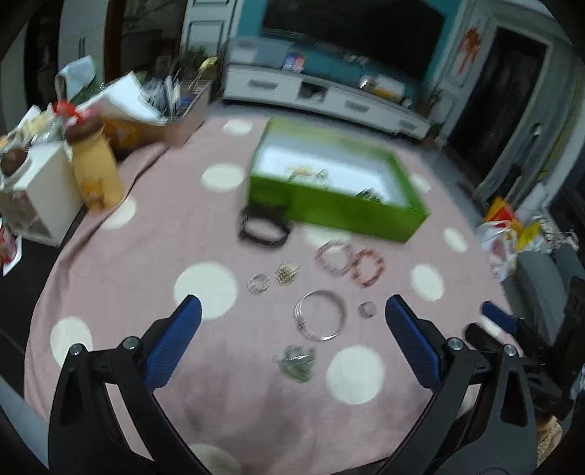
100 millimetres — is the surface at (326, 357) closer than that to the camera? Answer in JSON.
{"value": false}
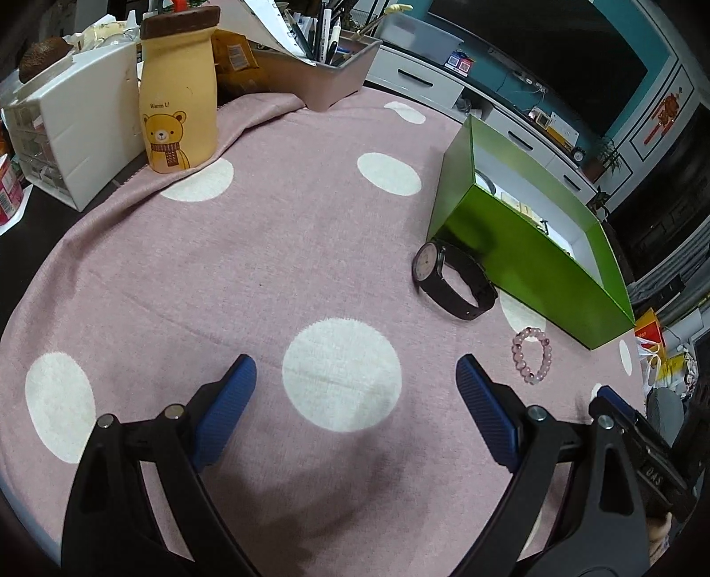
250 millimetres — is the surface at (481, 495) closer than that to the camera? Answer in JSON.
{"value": true}
